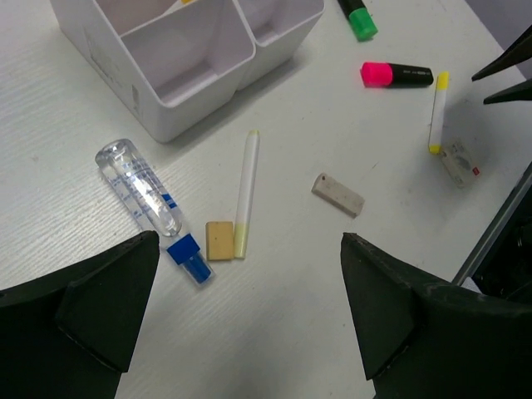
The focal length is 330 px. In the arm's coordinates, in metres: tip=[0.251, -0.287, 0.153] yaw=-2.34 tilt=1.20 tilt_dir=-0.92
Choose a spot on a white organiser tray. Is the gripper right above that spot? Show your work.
White organiser tray: at (174, 60)
Where the gripper would land: (199, 263)
Offset right in the image ≈ -0.035 m
Offset up in the image ≈ 0.169 m
Image right, in the arm's axes = (cos(yaw), sin(yaw)) = (cos(-2.34), sin(-2.34)) = (-0.696, -0.718)
Image up, in the arm's axes = (-sin(yaw), cos(yaw)) = (0.718, -0.696)
Move = offset right · image right + offset up · image up = -0.035 · (-0.696, -0.718) + 0.169 · (0.718, -0.696) = (0.146, -0.092) m
Goal = tip + move = (0.251, -0.287) + (0.146, -0.092) = (0.397, -0.379) m
Length of the move = √(0.146² + (-0.092)²) = 0.173 m
Lined up (within 0.02 m)? 0.173 ≥ 0.02, so no
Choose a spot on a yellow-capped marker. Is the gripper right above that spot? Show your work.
Yellow-capped marker: at (438, 112)
Where the gripper would land: (199, 263)
Offset right in the image ≈ 0.295 m
Offset up in the image ≈ 0.205 m
Image right, in the arm's axes = (cos(yaw), sin(yaw)) = (cos(-2.34), sin(-2.34)) = (-0.696, -0.718)
Image up, in the arm's axes = (-sin(yaw), cos(yaw)) = (0.718, -0.696)
Move = offset right · image right + offset up · image up = 0.295 · (-0.696, -0.718) + 0.205 · (0.718, -0.696) = (-0.058, -0.354) m
Goal = tip + move = (0.251, -0.287) + (-0.058, -0.354) = (0.193, -0.641) m
Length of the move = √((-0.058)² + (-0.354)²) = 0.359 m
Lined up (within 0.02 m)? 0.359 ≥ 0.02, so no
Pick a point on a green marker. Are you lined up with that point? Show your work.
Green marker: at (362, 31)
Where the gripper would land: (199, 263)
Offset right in the image ≈ 0.179 m
Offset up in the image ≈ 0.284 m
Image right, in the arm's axes = (cos(yaw), sin(yaw)) = (cos(-2.34), sin(-2.34)) = (-0.696, -0.718)
Image up, in the arm's axes = (-sin(yaw), cos(yaw)) = (0.718, -0.696)
Move = offset right · image right + offset up · image up = 0.179 · (-0.696, -0.718) + 0.284 · (0.718, -0.696) = (0.079, -0.326) m
Goal = tip + move = (0.251, -0.287) + (0.079, -0.326) = (0.330, -0.613) m
Length of the move = √(0.079² + (-0.326)²) = 0.335 m
Lined up (within 0.02 m)? 0.335 ≥ 0.02, so no
